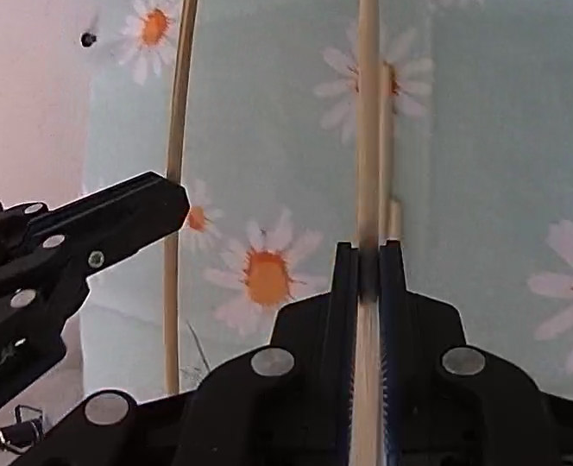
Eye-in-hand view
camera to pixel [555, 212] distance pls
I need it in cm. It's about 18.3 centimetres away.
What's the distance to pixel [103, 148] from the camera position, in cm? 31.6 centimetres or so.
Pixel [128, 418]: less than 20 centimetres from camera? yes
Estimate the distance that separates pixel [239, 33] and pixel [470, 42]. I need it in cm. ~12.0 centimetres
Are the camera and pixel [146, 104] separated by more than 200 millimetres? yes
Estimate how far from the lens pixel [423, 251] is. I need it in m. That's 0.213 metres.
